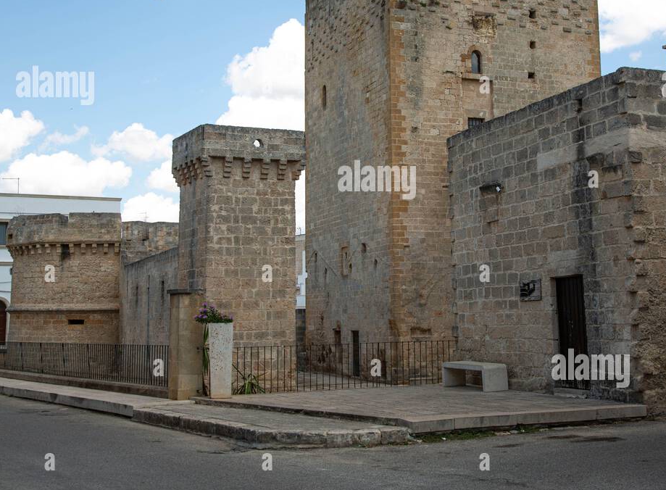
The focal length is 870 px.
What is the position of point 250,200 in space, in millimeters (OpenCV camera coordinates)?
(-1545, -839, 16439)

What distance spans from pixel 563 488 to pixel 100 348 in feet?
67.9

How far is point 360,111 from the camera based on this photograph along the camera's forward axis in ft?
77.7

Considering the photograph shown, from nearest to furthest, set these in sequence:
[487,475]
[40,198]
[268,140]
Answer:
[487,475] < [268,140] < [40,198]

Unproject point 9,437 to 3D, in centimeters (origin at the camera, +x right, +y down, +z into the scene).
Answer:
(-425, 253, 1181)

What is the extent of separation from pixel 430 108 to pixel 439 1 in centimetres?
289

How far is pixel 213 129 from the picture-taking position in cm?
1614

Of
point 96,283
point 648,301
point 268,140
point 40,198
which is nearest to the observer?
point 648,301

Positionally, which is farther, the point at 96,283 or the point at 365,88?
the point at 96,283

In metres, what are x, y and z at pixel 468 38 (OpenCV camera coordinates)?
(3.59, -5.49, 22.82)

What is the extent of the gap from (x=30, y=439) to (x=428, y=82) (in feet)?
46.7

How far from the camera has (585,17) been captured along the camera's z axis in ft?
79.2

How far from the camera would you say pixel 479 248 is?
15.5 meters

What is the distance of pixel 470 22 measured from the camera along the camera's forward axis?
75.1 ft

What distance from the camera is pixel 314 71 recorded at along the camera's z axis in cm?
2709

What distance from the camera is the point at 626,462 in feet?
27.1

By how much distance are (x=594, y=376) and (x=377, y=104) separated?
11923mm

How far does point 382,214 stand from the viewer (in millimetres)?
22233

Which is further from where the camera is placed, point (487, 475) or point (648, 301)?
point (648, 301)

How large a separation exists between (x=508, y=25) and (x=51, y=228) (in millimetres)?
15028

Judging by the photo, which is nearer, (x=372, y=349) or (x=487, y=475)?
(x=487, y=475)

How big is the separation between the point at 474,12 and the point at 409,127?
12.6ft

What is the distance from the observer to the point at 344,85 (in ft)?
81.2
